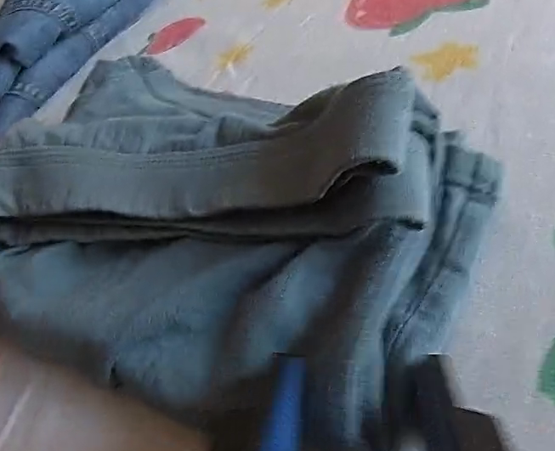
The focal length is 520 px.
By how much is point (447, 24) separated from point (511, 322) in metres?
0.161

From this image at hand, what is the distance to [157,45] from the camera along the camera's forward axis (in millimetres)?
338

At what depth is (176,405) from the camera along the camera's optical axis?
0.142 metres

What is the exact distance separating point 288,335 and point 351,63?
0.148 metres

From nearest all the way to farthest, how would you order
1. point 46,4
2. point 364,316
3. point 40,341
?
point 364,316 < point 40,341 < point 46,4

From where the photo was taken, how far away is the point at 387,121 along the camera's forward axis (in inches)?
5.39

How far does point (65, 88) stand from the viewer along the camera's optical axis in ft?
1.166

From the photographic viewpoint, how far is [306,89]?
0.765 feet

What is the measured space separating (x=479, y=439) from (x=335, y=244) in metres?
0.068

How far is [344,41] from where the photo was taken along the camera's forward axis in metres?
0.253

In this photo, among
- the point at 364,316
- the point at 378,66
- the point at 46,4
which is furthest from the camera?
the point at 46,4

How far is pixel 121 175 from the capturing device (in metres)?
0.179

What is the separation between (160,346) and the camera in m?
0.147

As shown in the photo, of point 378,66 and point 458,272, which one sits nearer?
point 458,272

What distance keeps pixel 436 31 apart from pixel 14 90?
266mm

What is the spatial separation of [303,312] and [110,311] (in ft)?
0.203

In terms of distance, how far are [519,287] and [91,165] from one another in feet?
0.471

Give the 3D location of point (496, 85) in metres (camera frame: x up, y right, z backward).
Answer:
(0.054, 0.081, -0.193)

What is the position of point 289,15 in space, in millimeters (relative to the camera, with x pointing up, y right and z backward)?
(117, 4, -296)

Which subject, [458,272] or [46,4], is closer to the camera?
[458,272]

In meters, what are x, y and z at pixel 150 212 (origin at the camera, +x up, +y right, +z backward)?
(0.004, -0.038, -0.164)

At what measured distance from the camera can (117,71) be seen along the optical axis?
9.89 inches

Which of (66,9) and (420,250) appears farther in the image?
(66,9)
